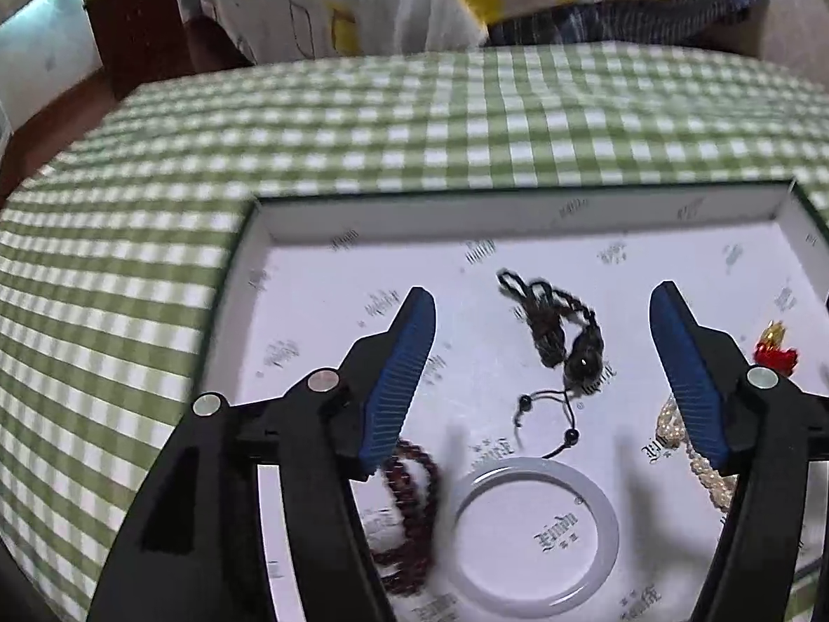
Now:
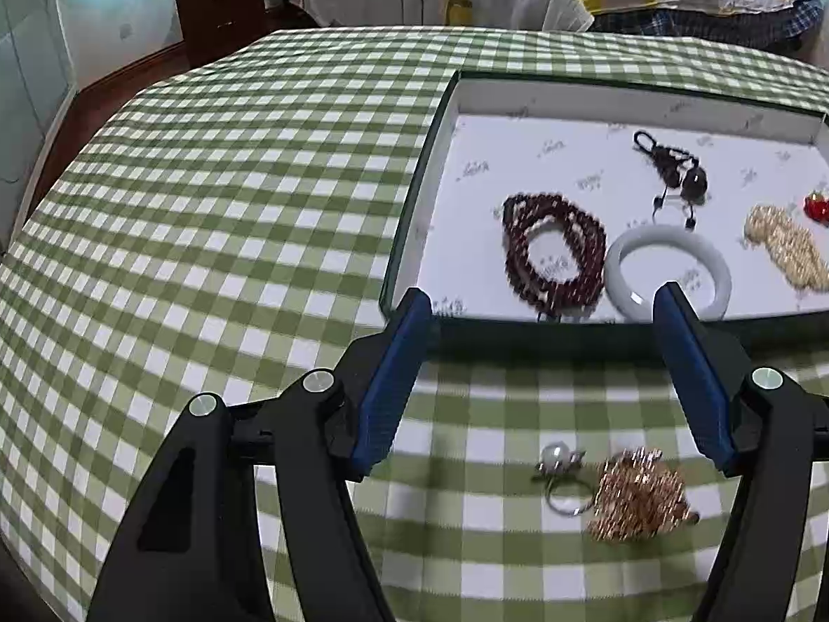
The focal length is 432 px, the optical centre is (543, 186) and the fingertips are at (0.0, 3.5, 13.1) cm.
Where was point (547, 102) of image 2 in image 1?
[380, 225]
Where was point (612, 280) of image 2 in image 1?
[443, 556]
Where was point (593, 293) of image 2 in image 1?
[419, 573]
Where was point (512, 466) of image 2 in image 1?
out of view
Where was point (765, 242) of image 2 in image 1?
[687, 442]
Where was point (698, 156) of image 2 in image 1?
[598, 293]
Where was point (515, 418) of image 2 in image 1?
out of view
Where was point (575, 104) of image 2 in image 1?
[419, 223]
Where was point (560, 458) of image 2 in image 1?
out of view
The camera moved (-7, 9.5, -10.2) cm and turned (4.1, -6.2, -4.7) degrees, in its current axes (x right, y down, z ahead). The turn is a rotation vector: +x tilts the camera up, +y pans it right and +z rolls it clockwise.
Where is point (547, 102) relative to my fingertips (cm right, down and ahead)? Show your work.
In image 1: (380, 225)
Lens distortion: small
With the camera's turn undone = (380, 225) rotated by (-4.1, 6.2, 4.7) degrees = (427, 243)
Parallax in y = 243 − 102 = 141 px
Pixels from centre = 243 − 186 = 57 px
Depth = (focal length × move down − pixels from centre × move ahead) / parallax = (432 × 9.5 − 57 × (-10.2)) / 141 = (4104 − (-581.4)) / 141 = 4685.4 / 141 = 33.2 cm
Right of the camera = (x − centre x) × depth / focal length = (547 − 543) × 33.2 / 432 = 0.3 cm
Down from the camera = (y − centre y) × depth / focal length = (102 − 186) × 33.2 / 432 = -6.5 cm
From the fingertips = (right, down, depth) − fingertips = (0.3, -6.5, 33.2) − (0.0, 3.5, 13.1) = (0.3, -10.0, 20.1) cm
Between the fingers? no
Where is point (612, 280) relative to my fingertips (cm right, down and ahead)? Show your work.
In image 1: (443, 556)
Lens distortion: too large to triangulate
Depth ≈ 20.7 cm
Right of the camera = (x − centre x) × depth / focal length = (612 − 543) × 20.7 / 432 = 3.3 cm
Down from the camera = (y − centre y) × depth / focal length = (280 − 186) × 20.7 / 432 = 4.5 cm
From the fingertips = (right, down, depth) − fingertips = (3.3, 4.5, 20.7) − (0.0, 3.5, 13.1) = (3.3, 1.0, 7.6) cm
Between the fingers? no
